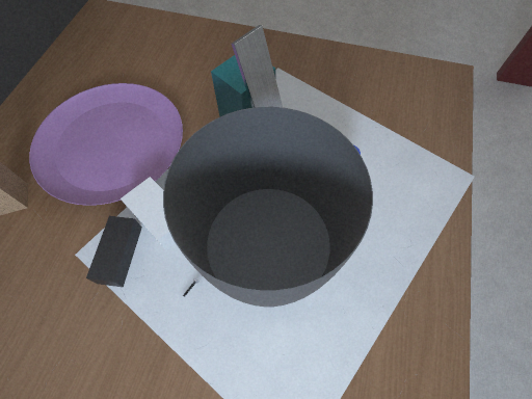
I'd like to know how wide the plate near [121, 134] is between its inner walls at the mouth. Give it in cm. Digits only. 27.2
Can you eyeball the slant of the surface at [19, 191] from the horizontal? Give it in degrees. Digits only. 90
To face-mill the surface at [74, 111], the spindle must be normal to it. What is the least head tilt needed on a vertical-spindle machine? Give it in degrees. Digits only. 21
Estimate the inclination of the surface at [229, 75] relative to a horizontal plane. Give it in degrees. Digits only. 0
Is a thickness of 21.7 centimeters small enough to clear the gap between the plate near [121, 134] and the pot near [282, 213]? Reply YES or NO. NO.
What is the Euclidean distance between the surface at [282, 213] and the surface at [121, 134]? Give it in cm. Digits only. 34.6
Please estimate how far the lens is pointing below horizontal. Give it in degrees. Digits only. 63
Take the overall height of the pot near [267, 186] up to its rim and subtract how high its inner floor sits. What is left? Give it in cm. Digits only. 18.4
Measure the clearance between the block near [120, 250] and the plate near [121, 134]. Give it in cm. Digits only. 3.1
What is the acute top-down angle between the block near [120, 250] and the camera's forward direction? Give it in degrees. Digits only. 8
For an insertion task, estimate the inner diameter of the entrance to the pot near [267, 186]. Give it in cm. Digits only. 23.3
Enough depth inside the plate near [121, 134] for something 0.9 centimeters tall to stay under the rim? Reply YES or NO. YES.
